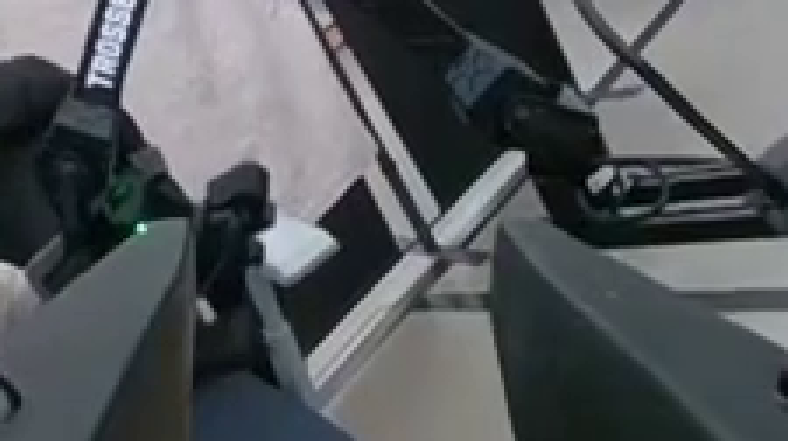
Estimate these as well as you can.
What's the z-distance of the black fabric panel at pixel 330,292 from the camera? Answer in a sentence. That's 2764 mm.
